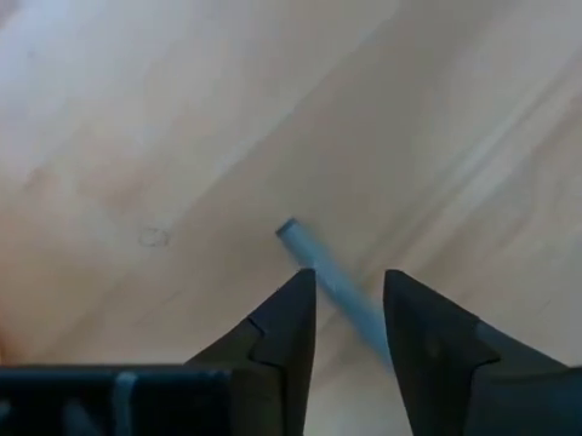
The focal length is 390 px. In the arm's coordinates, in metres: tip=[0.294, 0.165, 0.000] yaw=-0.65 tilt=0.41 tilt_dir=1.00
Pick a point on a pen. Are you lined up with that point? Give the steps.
Pen: pixel (317, 257)
Spot straight below the gripper: (354, 284)
Error right in the image ≈ -0.012 m
Error up in the image ≈ 0.009 m
Image right, in the arm's axes = (cos(yaw), sin(yaw)) = (cos(-0.65), sin(-0.65)) = (0.796, -0.605)
Image up, in the arm's axes = (-sin(yaw), cos(yaw)) = (0.605, 0.796)
Move = error right × image right + error up × image up = -0.012 × (0.796, -0.605) + 0.009 × (0.605, 0.796) = (-0.004, 0.014) m
Goal = tip + move = (0.294, 0.165) + (-0.004, 0.014) = (0.290, 0.179) m
Distance to move = √((-0.004)² + 0.014²) = 0.015 m
Lined up (within 0.02 m)? 0.015 < 0.02, so yes
